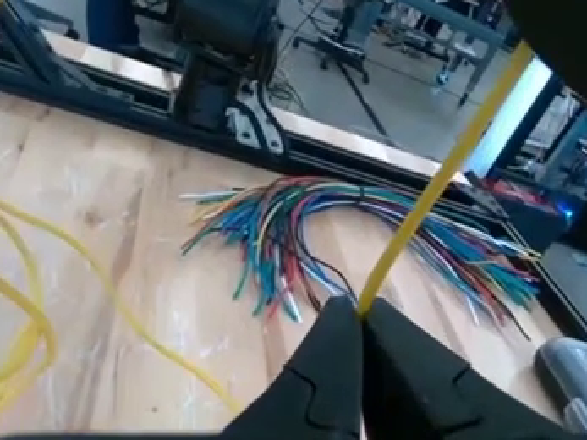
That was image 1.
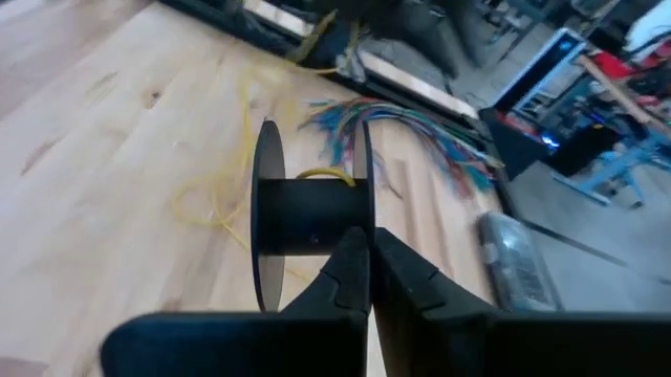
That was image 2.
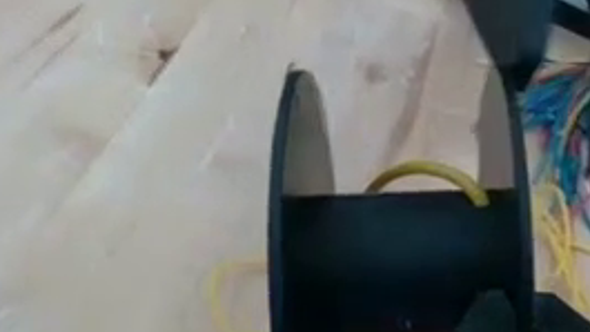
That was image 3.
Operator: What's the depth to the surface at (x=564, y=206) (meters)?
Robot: 0.391
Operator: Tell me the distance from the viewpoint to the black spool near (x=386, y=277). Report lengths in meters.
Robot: 0.118
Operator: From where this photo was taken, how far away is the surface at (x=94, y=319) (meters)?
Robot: 0.286
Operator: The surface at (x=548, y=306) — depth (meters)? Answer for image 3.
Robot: 0.093
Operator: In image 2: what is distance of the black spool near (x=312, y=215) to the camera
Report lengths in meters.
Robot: 0.120
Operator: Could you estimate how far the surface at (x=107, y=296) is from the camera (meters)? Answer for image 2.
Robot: 0.246
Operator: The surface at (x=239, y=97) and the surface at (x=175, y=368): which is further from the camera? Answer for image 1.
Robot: surface at (x=239, y=97)
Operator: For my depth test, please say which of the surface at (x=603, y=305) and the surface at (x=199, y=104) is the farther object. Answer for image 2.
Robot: surface at (x=603, y=305)
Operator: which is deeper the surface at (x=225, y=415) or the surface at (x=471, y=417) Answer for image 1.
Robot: surface at (x=225, y=415)
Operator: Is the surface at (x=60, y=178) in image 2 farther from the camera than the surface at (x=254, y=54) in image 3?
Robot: No
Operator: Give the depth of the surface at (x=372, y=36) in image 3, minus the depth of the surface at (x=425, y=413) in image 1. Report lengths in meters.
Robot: 0.402
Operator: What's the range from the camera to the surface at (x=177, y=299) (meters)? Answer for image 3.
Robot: 0.299
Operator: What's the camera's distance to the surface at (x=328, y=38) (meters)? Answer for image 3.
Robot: 0.449
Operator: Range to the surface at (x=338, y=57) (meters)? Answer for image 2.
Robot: 0.576
